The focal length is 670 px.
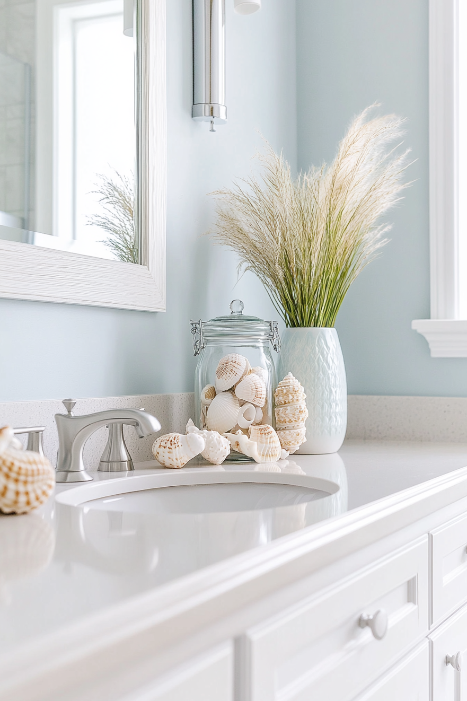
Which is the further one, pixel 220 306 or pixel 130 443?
pixel 220 306

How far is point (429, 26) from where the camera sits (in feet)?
5.65

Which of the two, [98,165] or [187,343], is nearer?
[98,165]

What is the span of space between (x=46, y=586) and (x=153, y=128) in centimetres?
101

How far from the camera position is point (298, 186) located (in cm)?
146

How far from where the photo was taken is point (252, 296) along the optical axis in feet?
5.46

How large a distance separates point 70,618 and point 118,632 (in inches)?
1.2

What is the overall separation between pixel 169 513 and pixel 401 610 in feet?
1.13

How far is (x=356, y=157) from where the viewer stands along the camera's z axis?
4.56 ft

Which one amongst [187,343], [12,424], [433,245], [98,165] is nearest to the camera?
[12,424]

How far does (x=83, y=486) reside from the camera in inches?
35.2

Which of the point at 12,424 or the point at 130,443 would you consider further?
the point at 130,443

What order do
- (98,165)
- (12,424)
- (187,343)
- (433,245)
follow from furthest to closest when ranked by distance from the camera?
(433,245), (187,343), (98,165), (12,424)

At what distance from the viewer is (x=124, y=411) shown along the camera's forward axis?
0.94 metres

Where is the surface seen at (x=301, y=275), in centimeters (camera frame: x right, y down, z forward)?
(14, -16, 142)

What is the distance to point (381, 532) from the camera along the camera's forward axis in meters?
0.74

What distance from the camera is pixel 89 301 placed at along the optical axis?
1.10 metres

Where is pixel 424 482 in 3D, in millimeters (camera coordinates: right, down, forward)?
(265, 183, 931)

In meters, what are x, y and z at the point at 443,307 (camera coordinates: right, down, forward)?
(0.53, -0.11, 1.68)

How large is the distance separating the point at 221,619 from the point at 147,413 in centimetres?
46

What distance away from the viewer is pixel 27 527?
648 mm

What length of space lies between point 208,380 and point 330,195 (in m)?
0.48

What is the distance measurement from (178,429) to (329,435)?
0.31 m
